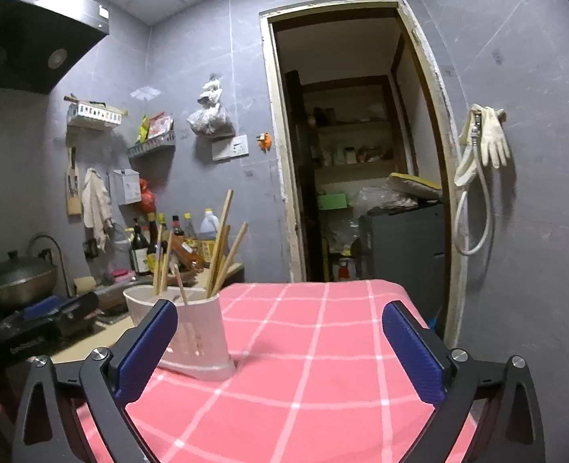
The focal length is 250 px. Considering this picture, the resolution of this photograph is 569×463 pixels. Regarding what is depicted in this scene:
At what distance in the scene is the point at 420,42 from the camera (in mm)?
750

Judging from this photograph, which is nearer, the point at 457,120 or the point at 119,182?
the point at 457,120

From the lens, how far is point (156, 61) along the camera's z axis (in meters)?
1.07

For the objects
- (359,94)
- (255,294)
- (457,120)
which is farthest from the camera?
(359,94)

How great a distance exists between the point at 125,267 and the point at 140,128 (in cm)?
69.7

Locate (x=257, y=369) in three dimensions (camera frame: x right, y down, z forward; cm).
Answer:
(-4.0, 21.0, 33.3)

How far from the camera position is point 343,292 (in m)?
0.58

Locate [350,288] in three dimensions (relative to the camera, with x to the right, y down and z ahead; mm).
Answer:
(165, 141, 591)

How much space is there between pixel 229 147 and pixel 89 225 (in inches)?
27.26

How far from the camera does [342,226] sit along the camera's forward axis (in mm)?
2199

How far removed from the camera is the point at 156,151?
108.8 centimetres

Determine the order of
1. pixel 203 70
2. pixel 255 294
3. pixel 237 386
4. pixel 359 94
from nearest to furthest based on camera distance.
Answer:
pixel 237 386 → pixel 255 294 → pixel 203 70 → pixel 359 94

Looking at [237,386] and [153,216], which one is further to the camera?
[153,216]

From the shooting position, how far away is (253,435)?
199 mm

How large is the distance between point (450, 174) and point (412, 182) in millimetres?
378

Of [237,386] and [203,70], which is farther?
[203,70]

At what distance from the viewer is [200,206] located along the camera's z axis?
109.4 cm

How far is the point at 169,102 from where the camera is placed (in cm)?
107.3

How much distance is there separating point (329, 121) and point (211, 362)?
7.423ft

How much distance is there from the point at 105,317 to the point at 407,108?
2.29 metres

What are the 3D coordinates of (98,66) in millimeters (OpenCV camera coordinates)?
(-920, -825, 752)

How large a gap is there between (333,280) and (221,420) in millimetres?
1929

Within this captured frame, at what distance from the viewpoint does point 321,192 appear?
7.373 ft
